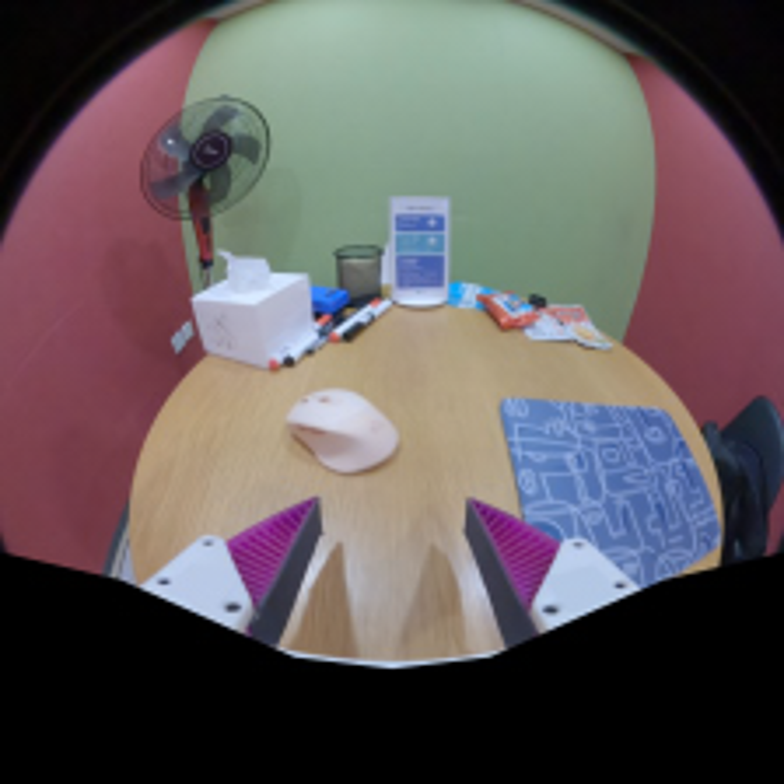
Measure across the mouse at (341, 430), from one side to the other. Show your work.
Physical size ≈ 6.6 cm
Opposite edges: (316, 456), (368, 404)
Apparent size = √((368 - 316)² + (456 - 404)²) = 74 px
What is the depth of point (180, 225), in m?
1.033
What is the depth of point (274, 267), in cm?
124.3
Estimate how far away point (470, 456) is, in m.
0.275
